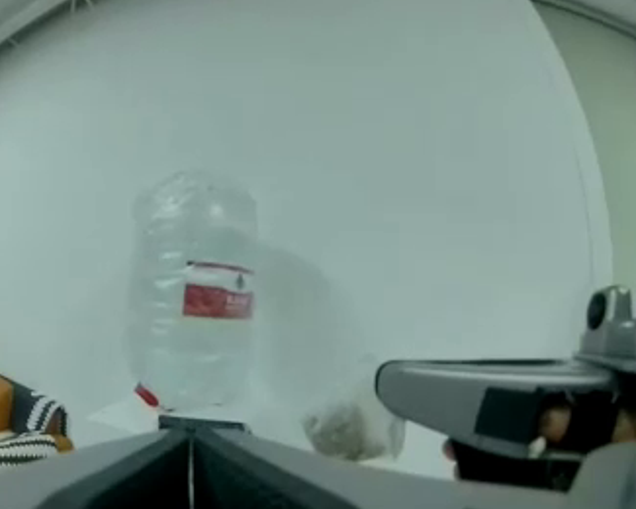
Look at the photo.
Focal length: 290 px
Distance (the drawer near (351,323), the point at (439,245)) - not in this picture
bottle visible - yes
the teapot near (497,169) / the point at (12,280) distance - no teapot in this image
